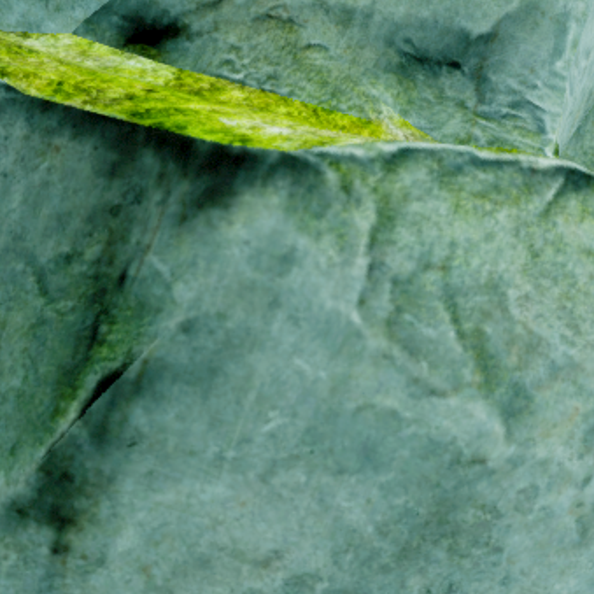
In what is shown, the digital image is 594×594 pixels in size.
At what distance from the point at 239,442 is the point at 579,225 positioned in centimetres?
61

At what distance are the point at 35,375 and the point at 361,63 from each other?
1.07m

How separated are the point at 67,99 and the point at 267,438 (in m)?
0.61

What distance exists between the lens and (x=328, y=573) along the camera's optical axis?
2.71ft

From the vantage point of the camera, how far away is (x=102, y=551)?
0.79 m

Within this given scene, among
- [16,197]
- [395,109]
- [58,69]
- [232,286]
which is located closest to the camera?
[232,286]

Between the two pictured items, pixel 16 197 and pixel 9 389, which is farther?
pixel 16 197

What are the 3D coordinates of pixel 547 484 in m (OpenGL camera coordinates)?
(0.37, -0.29, -0.85)

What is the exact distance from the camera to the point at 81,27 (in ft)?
4.76

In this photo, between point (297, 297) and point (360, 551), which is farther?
point (360, 551)

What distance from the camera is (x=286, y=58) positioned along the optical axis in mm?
1414

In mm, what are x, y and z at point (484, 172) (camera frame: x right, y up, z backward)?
(274, 180, -866)

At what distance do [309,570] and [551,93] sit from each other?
1315 mm

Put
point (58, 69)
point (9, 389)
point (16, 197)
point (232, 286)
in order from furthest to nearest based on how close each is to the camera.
point (58, 69), point (16, 197), point (9, 389), point (232, 286)

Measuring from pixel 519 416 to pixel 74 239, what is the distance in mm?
708

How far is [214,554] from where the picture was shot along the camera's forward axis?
31.6 inches

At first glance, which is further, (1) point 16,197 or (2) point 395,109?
(2) point 395,109

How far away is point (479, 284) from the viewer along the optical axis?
833 millimetres

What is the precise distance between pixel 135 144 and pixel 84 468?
47 centimetres

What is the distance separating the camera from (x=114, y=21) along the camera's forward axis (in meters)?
1.44

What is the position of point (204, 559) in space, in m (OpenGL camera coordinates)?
(-0.14, -0.39, -0.80)

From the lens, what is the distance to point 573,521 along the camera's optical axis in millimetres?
873

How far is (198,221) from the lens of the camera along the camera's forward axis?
761mm
